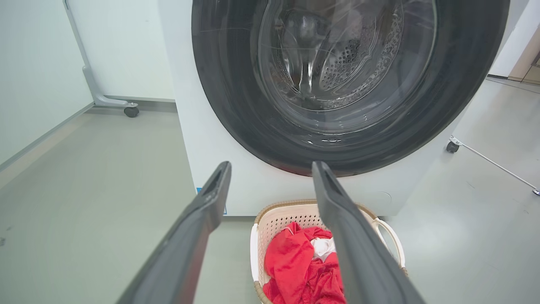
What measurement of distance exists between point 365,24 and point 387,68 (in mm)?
92

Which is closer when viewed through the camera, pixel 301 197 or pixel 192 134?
pixel 192 134

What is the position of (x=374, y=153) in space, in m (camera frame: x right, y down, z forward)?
(0.220, -0.017, 0.436)

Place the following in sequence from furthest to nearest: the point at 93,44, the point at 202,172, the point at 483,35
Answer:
1. the point at 93,44
2. the point at 202,172
3. the point at 483,35

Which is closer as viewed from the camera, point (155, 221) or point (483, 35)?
point (483, 35)

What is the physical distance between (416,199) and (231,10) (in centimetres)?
90.3

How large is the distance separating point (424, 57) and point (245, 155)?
39.0cm

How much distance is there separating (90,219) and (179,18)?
575 mm

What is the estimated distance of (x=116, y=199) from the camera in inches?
24.01

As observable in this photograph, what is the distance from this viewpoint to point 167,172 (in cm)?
72.7

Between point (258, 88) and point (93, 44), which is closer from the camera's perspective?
point (258, 88)

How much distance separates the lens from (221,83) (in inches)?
14.11

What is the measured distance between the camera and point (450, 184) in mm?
925

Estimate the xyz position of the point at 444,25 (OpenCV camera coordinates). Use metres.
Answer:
(0.280, -0.219, 0.315)

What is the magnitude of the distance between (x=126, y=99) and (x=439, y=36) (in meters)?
1.27

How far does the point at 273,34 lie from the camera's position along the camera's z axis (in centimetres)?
33.4

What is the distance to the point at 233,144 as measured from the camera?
0.46m

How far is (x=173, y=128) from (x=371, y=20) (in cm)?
87.4

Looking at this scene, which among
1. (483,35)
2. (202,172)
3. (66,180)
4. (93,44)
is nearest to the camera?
(483,35)

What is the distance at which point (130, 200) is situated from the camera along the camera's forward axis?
0.62 m

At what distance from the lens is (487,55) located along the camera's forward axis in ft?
1.03

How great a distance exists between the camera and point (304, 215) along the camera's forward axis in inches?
20.31

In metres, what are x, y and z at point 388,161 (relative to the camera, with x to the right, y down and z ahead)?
(0.254, 0.000, 0.443)
